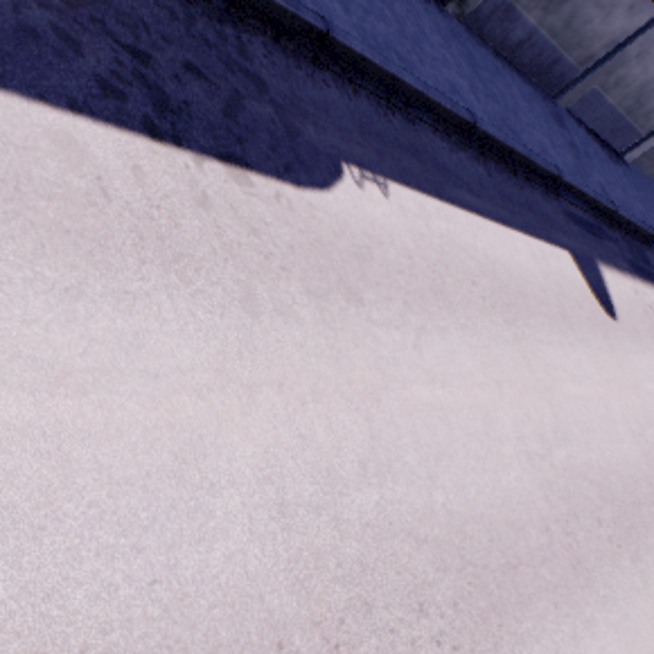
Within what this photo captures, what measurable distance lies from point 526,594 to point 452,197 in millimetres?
7119

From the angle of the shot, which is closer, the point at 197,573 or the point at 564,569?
the point at 197,573

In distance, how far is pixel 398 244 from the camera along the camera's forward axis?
9.74m

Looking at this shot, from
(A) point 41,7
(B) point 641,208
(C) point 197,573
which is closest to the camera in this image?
(C) point 197,573

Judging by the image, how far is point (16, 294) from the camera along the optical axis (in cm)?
437

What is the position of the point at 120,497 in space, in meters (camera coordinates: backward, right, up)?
(-4.10, -1.25, -1.03)

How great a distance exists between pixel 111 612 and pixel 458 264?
8.44 meters

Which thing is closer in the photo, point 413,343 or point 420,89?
point 413,343

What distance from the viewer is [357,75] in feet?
39.3

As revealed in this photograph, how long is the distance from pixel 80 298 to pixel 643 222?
25379 mm

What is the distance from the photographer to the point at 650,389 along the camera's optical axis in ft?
53.5

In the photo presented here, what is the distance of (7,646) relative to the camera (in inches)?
121

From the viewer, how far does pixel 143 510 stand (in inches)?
164

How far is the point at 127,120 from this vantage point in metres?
6.44

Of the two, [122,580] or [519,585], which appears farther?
[519,585]

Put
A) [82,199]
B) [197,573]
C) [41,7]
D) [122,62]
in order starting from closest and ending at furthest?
[197,573]
[82,199]
[41,7]
[122,62]

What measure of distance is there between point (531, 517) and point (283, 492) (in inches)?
164

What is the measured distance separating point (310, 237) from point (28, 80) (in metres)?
3.25

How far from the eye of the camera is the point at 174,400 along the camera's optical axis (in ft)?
16.2

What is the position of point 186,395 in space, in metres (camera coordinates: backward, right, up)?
(-5.05, -1.03, -0.51)

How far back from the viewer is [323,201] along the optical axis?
8691 millimetres

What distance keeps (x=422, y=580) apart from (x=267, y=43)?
23.4 feet

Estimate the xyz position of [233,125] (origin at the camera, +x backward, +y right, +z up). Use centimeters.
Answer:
(-798, -106, 206)
